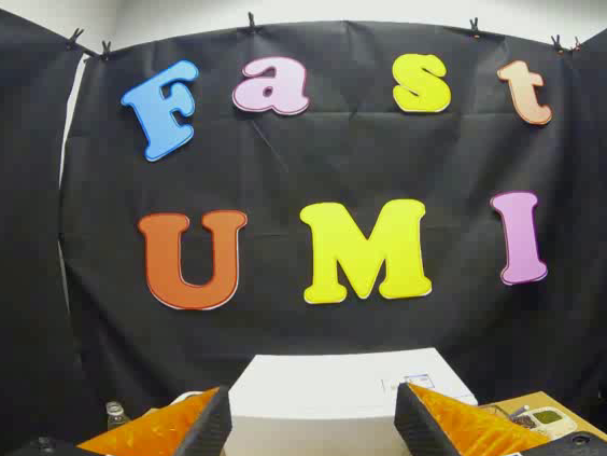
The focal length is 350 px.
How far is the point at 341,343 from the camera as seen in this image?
0.849 m

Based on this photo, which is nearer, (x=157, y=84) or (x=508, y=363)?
(x=508, y=363)

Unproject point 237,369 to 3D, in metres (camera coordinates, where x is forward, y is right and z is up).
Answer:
(0.835, -0.180, -0.424)

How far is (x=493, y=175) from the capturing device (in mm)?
853

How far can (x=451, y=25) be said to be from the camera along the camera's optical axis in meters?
0.966

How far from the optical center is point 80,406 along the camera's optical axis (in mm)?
717

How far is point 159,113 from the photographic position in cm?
91.0

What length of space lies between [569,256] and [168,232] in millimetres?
1142

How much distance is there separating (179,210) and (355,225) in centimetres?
47.5

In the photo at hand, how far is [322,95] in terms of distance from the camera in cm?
93.3

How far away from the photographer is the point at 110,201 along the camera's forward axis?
0.865 meters

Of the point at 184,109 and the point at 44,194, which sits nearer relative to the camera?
the point at 44,194

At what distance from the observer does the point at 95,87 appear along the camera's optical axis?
0.898 meters

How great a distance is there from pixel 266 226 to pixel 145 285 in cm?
37.7

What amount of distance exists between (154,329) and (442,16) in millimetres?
1511

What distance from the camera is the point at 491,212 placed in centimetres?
83.6

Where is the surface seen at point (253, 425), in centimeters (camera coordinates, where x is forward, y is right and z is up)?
(41.6, -7.6, -32.0)

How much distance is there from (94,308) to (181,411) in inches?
35.61

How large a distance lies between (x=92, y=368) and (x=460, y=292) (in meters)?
1.071

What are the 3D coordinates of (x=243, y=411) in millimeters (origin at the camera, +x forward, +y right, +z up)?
(433, -91, -302)
